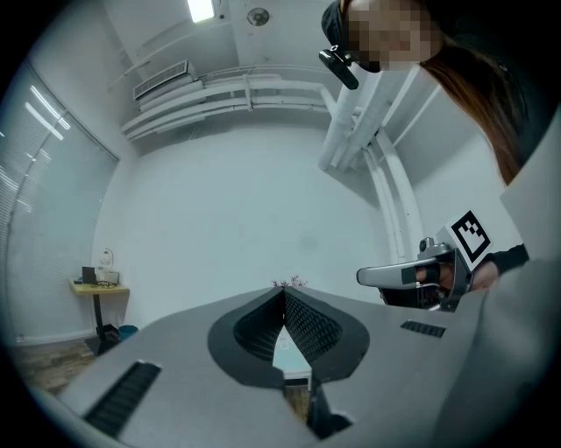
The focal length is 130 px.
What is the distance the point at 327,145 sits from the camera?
1.010 m

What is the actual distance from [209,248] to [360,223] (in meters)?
1.338

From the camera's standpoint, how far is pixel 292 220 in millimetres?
1095

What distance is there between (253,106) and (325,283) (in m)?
1.955

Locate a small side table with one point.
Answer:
[95, 290]

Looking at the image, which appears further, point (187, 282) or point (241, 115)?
point (241, 115)

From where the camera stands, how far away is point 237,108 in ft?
3.982

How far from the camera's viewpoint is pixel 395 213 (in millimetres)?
713

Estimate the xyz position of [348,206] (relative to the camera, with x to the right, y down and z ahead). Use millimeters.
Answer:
(623, -161, 1143)

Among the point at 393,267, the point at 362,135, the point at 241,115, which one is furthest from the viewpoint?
the point at 241,115

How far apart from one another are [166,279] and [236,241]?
77.2 centimetres

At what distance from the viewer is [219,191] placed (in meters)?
1.183

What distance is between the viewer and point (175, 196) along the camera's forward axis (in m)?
1.174

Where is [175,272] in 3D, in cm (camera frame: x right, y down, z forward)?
(-92.5, 43.4, 94.4)

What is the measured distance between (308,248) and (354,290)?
20.25 inches

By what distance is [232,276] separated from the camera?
0.954 m

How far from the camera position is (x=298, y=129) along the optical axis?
1.473 m

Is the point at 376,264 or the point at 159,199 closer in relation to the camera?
the point at 376,264
